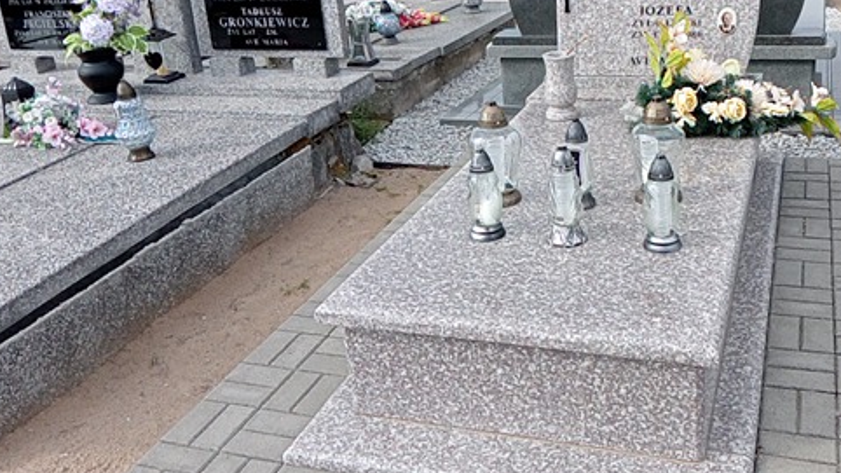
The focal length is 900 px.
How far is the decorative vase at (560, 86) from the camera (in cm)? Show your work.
Endpoints: (560, 50), (561, 121)
Real span ~ 29.6 cm
Apparent span = sqrt((561 - 560)**2 + (121 - 50)**2) = 71 px
Distance = focal length * real span / apparent span = 900 * 29.6 / 71 = 375.2 cm
